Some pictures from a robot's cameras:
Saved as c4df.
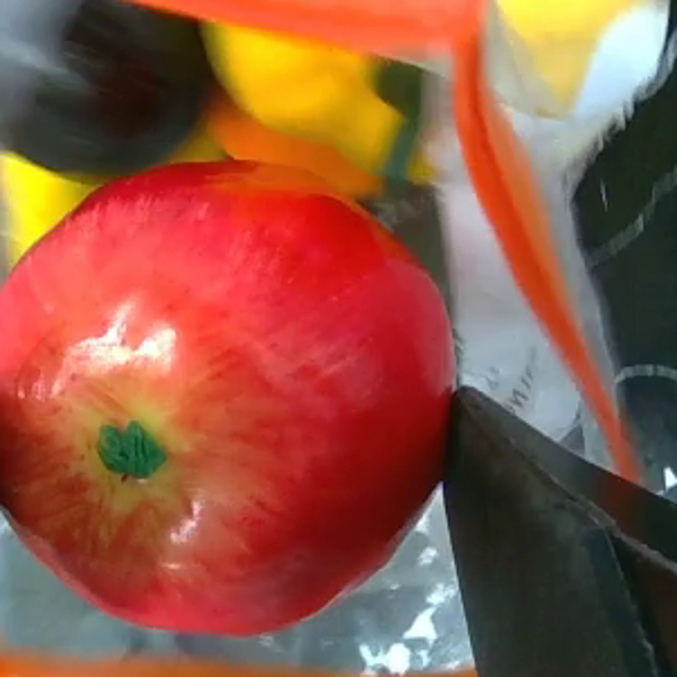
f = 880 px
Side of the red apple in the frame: left.
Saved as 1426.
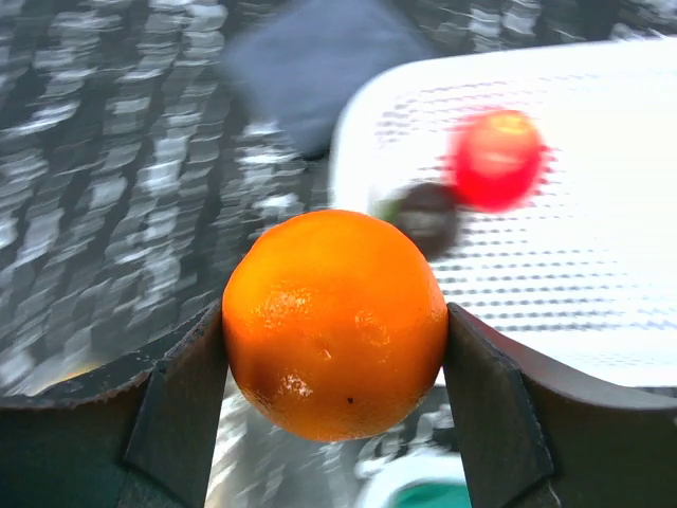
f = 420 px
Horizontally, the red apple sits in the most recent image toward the right.
